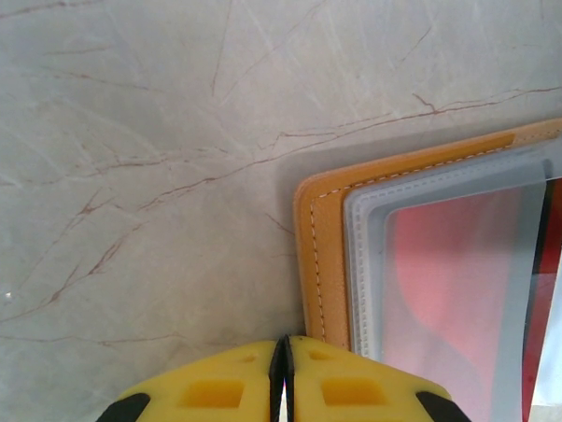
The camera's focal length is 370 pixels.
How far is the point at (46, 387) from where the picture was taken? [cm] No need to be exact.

7 centimeters

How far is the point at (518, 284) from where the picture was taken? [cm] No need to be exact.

10 centimeters

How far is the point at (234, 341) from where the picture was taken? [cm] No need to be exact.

9 centimeters

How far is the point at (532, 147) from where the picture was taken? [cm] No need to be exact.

10 centimeters

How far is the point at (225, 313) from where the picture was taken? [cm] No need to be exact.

8 centimeters

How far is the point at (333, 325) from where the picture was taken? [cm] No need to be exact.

9 centimeters

